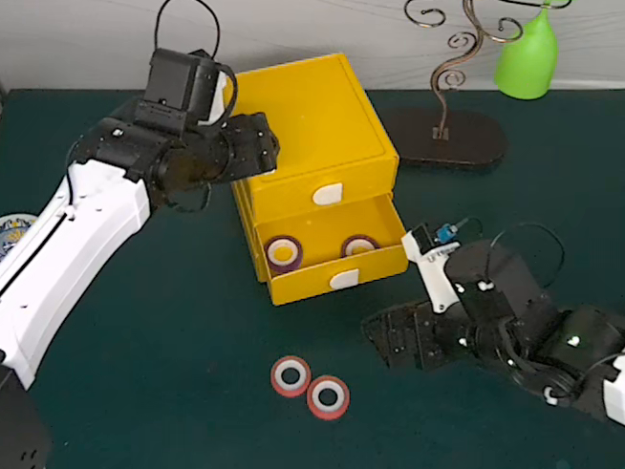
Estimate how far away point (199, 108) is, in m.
0.658
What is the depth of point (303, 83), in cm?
94.9
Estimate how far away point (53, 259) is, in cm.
50.5
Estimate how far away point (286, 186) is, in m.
0.838
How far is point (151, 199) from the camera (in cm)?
58.1
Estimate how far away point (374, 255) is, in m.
0.858
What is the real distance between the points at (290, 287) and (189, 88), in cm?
32.6
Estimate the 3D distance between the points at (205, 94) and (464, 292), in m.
0.300
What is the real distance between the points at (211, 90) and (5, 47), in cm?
67.9
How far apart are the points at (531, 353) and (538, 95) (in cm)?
48.9
